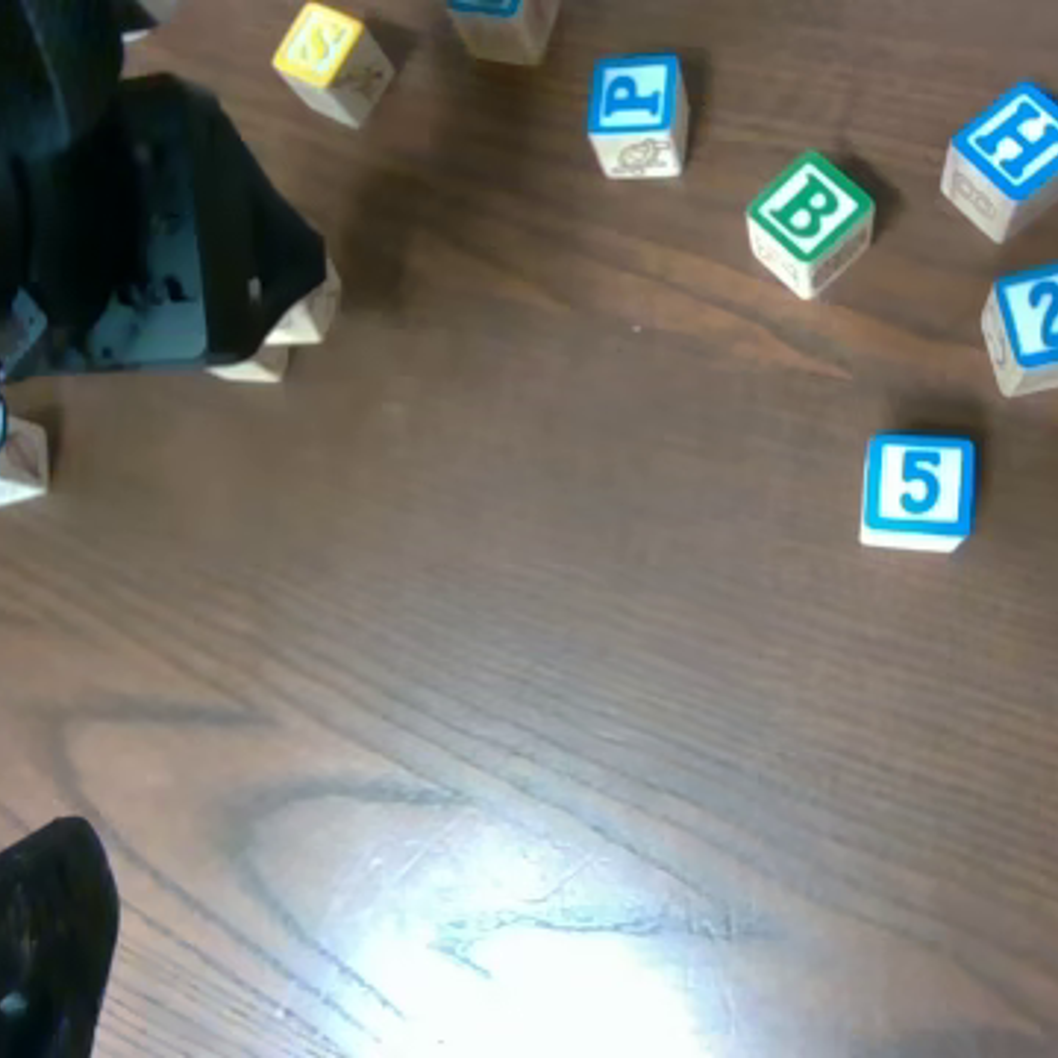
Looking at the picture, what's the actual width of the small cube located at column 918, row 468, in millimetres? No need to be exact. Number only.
30
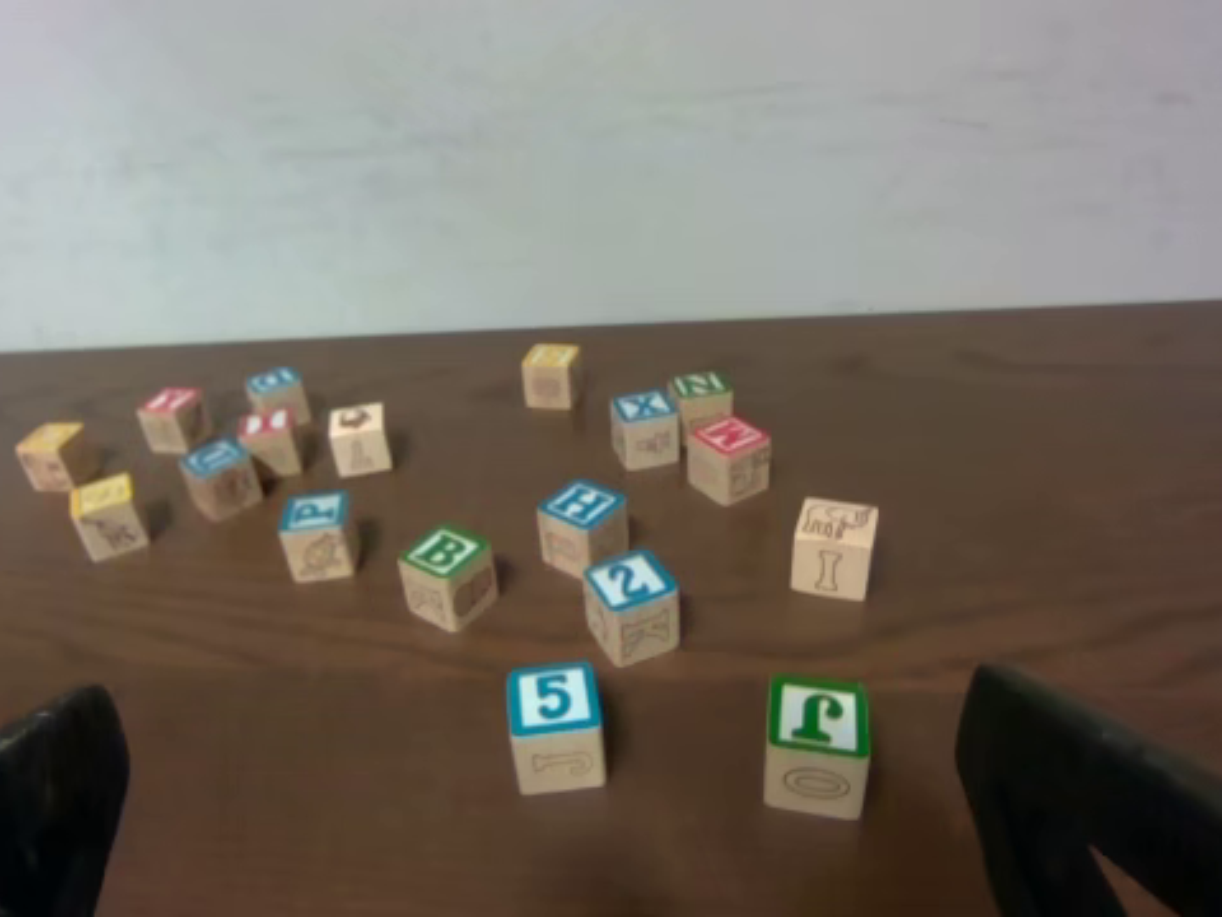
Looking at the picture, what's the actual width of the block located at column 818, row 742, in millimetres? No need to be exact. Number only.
29
